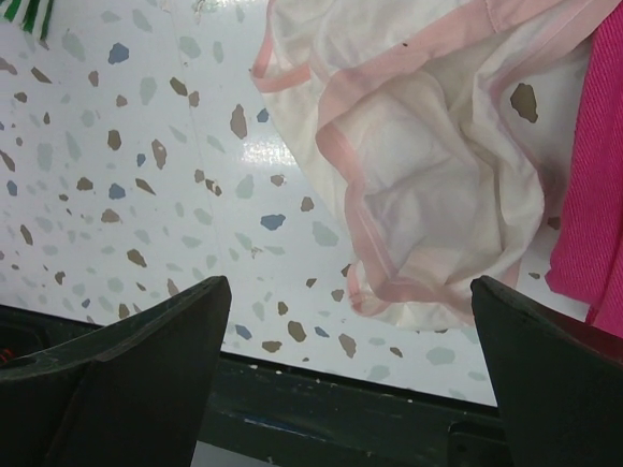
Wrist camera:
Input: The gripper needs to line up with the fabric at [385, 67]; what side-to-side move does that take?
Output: right 1.5 cm
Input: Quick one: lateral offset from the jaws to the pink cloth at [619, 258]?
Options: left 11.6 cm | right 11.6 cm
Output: right 11.6 cm
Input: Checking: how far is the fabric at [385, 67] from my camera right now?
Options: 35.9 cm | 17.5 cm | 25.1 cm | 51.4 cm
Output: 17.5 cm
